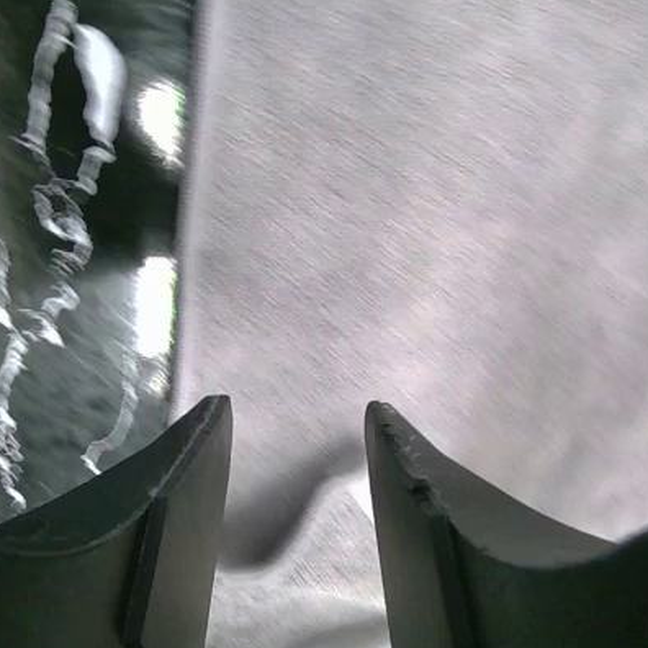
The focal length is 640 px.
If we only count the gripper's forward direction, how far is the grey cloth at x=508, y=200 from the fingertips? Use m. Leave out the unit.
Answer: 0.095
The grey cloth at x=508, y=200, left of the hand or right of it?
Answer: right
